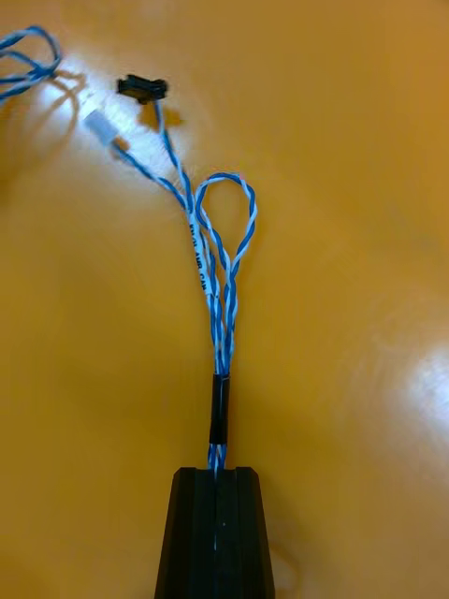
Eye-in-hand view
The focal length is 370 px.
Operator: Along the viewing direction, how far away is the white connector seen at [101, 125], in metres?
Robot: 0.112 metres
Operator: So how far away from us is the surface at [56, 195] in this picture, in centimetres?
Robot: 11.3 centimetres
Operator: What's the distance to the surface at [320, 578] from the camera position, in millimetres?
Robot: 108 millimetres
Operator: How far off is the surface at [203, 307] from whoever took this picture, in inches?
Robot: 4.3 inches
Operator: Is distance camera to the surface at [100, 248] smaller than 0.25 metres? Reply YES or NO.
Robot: YES
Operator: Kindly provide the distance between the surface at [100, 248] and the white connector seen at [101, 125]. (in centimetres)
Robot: 3.7 centimetres
